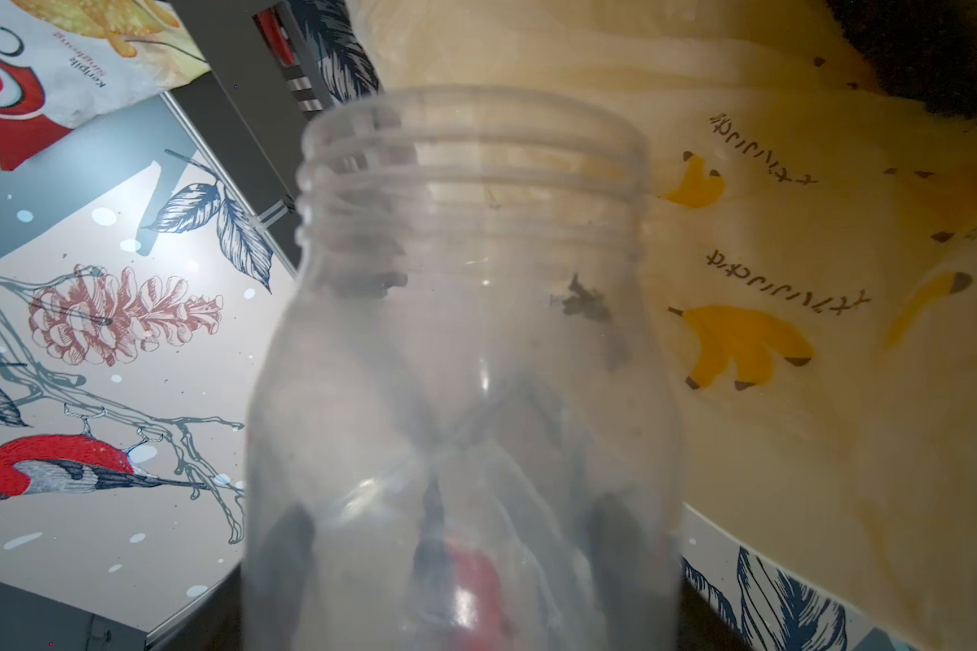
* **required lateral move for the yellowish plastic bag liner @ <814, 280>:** Right.
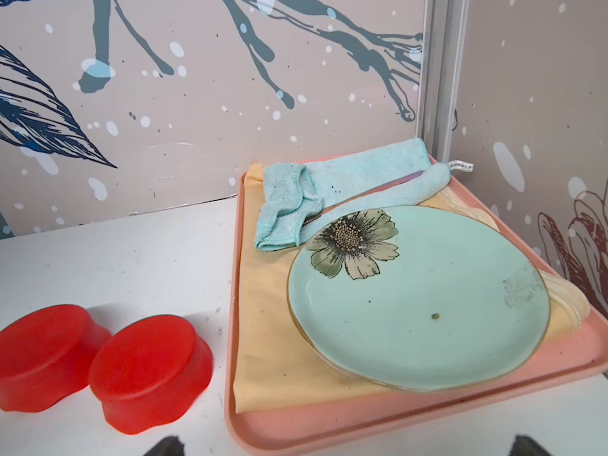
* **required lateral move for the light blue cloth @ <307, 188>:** Left.
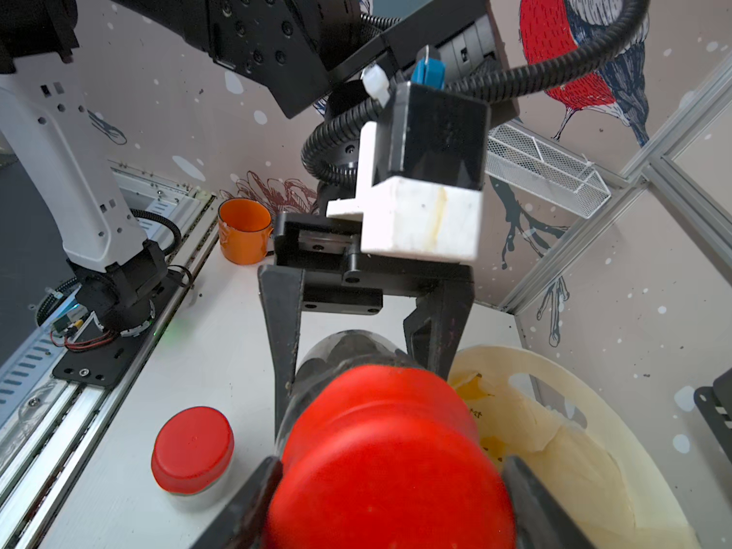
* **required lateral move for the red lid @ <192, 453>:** Left.
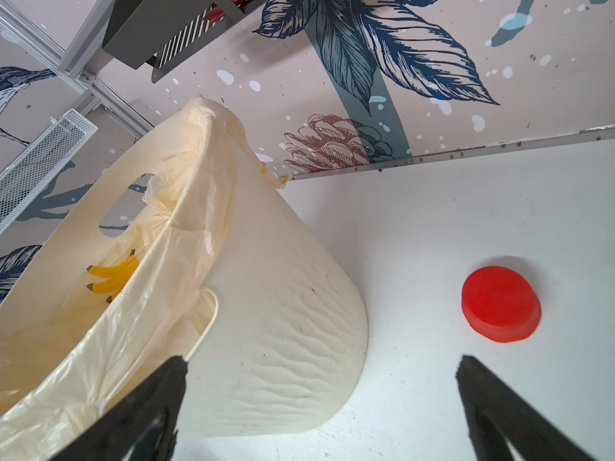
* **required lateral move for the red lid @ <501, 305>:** Right.
